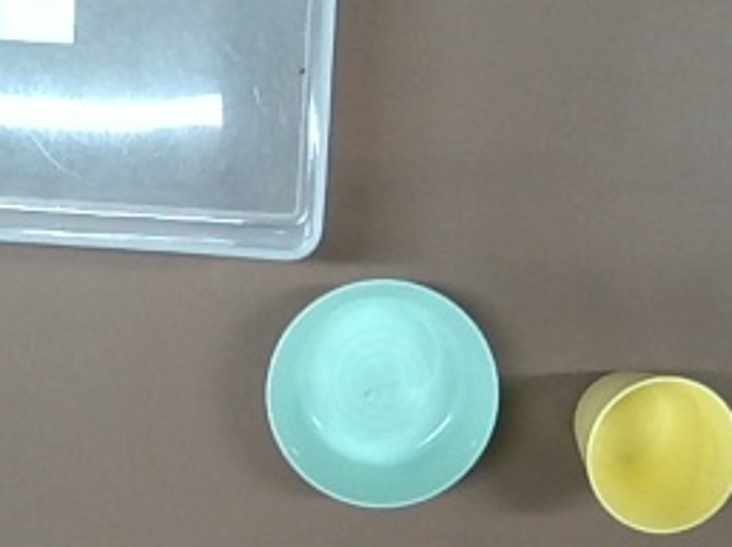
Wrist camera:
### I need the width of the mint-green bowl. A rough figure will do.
Roughly 5 inches

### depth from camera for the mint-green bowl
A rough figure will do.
Roughly 24 inches

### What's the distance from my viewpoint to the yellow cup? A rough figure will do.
Roughly 24 inches

